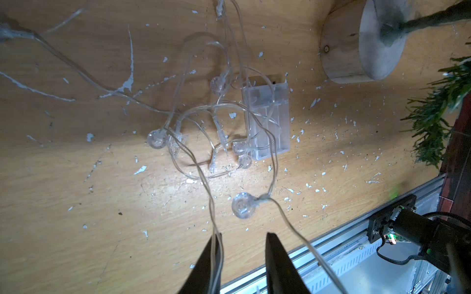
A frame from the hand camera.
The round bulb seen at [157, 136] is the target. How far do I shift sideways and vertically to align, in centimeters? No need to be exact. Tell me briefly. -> 8 centimeters left and 3 centimeters up in the gripper frame.
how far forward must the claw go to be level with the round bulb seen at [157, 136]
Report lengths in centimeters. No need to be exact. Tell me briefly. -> Close to 8 centimeters.
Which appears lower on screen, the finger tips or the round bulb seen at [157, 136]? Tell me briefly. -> The finger tips are lower in the picture.
